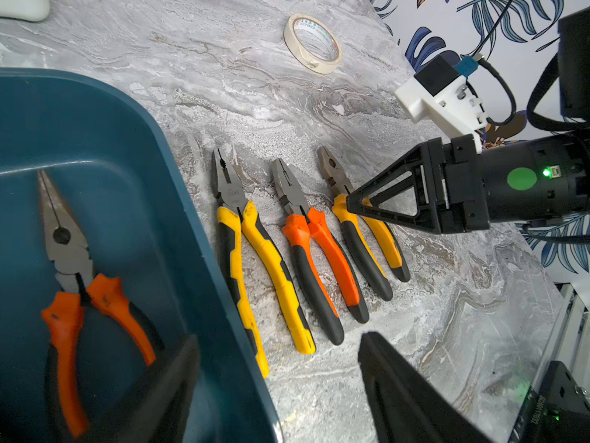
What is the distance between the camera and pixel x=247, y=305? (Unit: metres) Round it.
Close to 0.18 m.
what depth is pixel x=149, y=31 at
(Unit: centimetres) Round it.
It's 24 cm away.
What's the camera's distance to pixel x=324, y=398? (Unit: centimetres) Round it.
It's roughly 20 cm from the lens.
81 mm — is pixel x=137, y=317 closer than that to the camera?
No
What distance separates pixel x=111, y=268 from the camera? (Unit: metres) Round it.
Its depth is about 0.16 m.
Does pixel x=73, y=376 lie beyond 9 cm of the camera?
Yes
